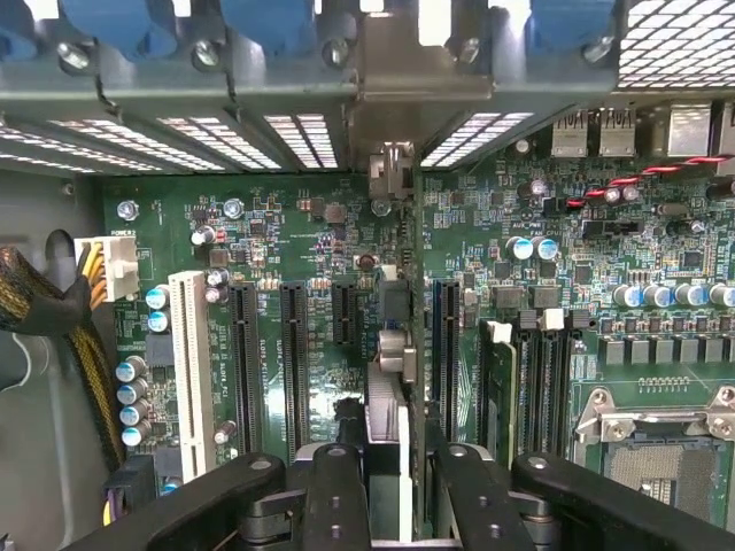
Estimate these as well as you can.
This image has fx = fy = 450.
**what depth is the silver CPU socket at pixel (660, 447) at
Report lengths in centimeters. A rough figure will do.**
19

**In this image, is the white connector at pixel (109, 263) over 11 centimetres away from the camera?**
Yes

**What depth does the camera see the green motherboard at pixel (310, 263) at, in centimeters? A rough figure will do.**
18

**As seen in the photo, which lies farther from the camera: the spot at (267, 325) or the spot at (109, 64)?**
spot at (267, 325)

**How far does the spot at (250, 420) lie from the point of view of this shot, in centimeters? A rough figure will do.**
19

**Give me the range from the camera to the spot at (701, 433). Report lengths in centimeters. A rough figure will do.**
19

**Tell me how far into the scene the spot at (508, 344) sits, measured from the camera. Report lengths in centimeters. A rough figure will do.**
16

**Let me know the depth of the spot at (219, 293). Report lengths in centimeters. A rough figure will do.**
18

